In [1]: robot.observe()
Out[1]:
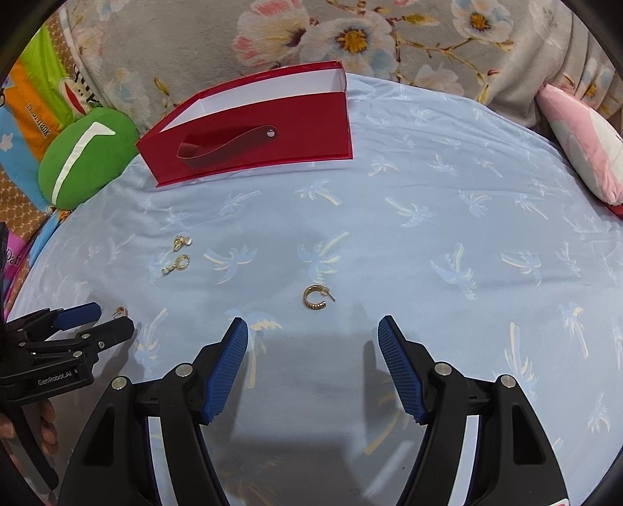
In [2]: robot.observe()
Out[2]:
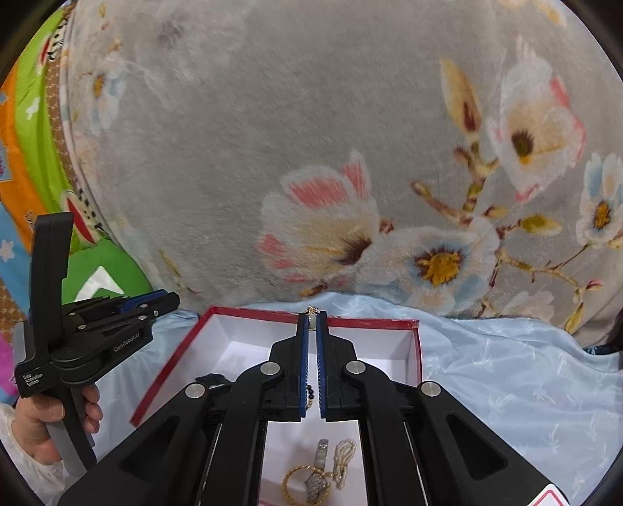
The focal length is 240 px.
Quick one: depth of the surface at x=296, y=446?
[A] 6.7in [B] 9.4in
[B]
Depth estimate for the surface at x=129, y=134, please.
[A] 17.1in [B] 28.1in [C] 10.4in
[C]
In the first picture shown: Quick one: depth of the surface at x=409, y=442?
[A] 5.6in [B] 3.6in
[B]
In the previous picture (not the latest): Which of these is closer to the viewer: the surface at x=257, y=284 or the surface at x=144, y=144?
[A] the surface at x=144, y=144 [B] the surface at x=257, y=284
[B]
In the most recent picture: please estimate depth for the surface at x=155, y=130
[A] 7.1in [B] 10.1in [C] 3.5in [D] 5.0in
[B]
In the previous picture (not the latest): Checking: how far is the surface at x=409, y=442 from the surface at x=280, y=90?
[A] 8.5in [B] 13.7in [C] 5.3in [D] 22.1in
[D]
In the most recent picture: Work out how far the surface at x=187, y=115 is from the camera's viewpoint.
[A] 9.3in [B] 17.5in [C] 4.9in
[A]
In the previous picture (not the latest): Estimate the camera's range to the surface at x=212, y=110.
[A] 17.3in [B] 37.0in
[A]
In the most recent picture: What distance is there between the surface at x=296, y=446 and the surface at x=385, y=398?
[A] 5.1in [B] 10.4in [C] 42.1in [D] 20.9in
[B]
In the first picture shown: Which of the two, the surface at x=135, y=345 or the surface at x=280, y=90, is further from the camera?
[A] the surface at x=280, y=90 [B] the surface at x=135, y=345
[A]
